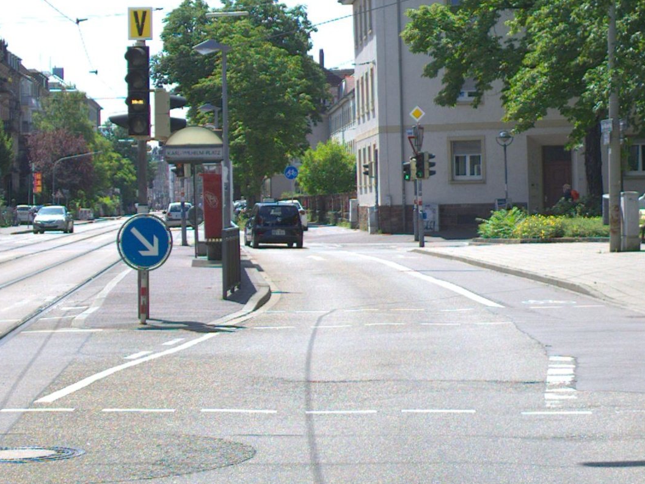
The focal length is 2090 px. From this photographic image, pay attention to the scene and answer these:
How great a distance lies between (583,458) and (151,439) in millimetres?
2803

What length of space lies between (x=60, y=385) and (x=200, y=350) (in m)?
4.78

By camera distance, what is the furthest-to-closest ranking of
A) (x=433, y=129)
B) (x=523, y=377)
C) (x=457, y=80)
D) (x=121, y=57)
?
1. (x=457, y=80)
2. (x=433, y=129)
3. (x=121, y=57)
4. (x=523, y=377)

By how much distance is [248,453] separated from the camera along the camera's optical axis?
1260 centimetres

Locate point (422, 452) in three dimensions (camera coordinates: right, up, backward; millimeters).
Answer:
(618, -1284, -12855)

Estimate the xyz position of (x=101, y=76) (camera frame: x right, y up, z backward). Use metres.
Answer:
(-2.63, 1.95, -24.96)

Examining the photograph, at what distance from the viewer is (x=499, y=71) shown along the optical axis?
71717 mm

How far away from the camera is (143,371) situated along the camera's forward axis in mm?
19431

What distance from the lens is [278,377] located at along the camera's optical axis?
18584mm

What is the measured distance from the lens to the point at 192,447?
13069 mm

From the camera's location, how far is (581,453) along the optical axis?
13.0 m

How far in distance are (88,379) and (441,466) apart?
6.90 metres

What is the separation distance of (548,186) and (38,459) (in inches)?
2668

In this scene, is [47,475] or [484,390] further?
[484,390]

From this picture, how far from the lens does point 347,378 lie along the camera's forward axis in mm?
18446

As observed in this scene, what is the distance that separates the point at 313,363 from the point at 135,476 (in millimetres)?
8931

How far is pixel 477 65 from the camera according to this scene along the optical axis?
75345 millimetres

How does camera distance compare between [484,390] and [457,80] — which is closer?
[484,390]

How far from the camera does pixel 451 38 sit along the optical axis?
73542 mm

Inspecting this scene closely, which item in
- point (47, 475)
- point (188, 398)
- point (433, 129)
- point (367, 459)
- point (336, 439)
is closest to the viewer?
point (47, 475)

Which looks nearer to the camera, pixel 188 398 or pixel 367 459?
pixel 367 459

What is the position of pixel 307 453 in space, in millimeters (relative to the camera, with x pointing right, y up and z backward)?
(-89, -1276, -12770)

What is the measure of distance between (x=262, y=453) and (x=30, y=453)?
1.40 m
